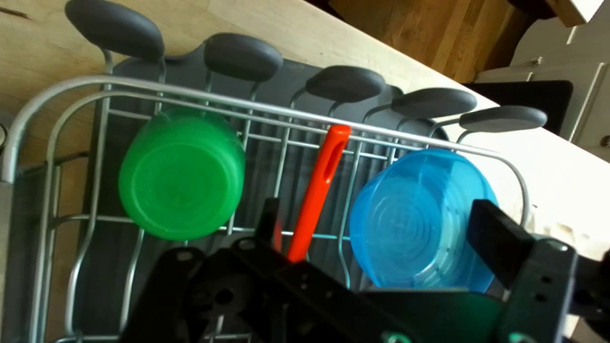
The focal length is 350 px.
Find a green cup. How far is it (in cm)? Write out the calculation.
Pixel: (181, 175)
Endpoints: (122, 164), (242, 184)
Span in pixels = √((242 - 122)² + (184 - 164)²) = 122 px
Real span ≈ 5.6 cm
Depth = focal length · real span / span in pixels = 350 · 5.6 / 122 = 16.1 cm
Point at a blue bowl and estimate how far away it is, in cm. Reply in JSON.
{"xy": [413, 253], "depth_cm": 29.9}
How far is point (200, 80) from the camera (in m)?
0.268
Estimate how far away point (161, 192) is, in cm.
16.9
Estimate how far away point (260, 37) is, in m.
0.297
